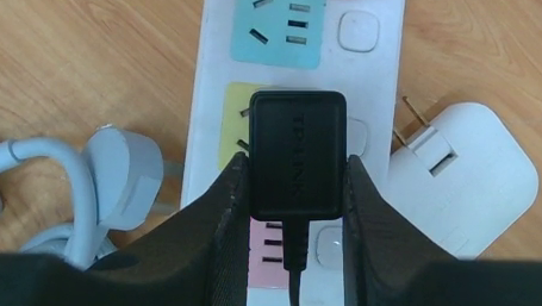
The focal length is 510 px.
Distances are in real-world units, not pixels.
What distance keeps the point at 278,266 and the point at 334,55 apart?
0.271 ft

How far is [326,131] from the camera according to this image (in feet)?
0.440

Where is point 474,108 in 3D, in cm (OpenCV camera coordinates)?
(8.9, -1.9, 21.5)

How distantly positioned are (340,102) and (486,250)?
0.471ft

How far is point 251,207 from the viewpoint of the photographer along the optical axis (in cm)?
13.4

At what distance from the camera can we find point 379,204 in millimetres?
104

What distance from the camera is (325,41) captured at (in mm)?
194

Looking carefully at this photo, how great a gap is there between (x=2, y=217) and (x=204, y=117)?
95 mm

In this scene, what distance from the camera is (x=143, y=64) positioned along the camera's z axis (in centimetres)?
21.9

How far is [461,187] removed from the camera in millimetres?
217

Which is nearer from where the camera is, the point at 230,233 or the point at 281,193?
the point at 230,233

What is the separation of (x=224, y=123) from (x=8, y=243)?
10.3 centimetres

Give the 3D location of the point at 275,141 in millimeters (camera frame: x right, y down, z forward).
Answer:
(2, -3, 134)

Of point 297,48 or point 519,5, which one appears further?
point 519,5

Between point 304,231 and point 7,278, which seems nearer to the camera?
point 7,278

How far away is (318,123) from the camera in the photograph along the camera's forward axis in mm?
134

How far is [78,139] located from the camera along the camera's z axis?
219mm

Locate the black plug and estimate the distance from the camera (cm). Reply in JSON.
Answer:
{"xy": [297, 155], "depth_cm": 13.5}

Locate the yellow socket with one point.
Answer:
[237, 119]
